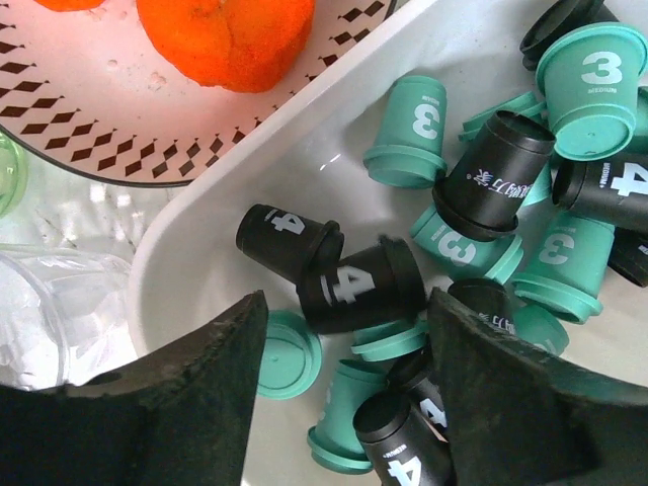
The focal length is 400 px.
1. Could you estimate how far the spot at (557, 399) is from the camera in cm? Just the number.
6.6
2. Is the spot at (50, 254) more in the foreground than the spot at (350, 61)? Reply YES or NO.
NO.
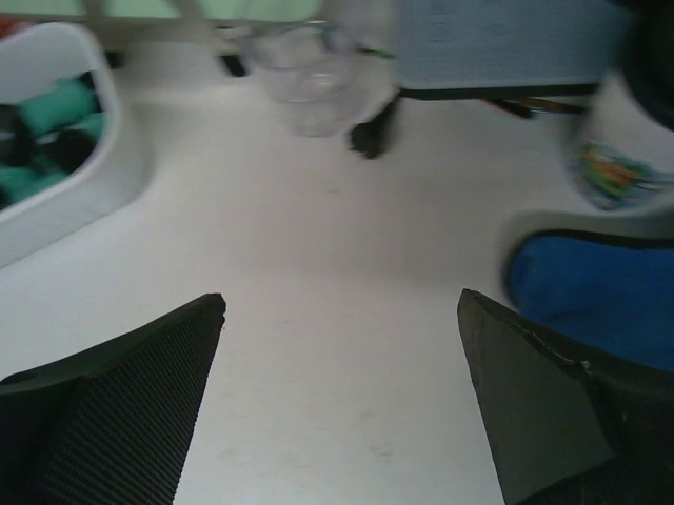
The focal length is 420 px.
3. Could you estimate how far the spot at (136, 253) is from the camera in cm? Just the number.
32.8
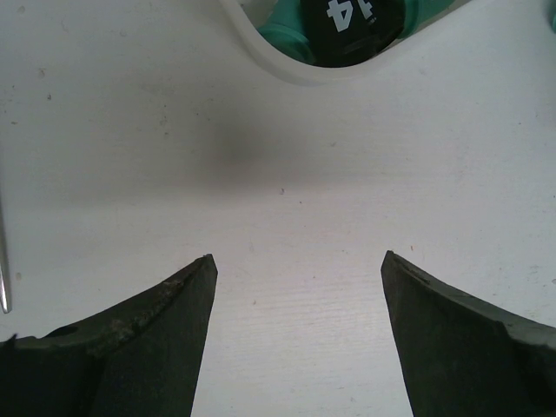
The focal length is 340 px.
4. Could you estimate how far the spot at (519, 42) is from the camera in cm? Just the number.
22.9
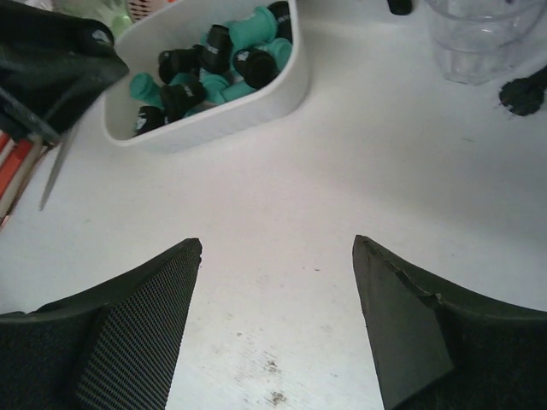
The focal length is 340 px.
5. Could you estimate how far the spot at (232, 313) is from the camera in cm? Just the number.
32.7
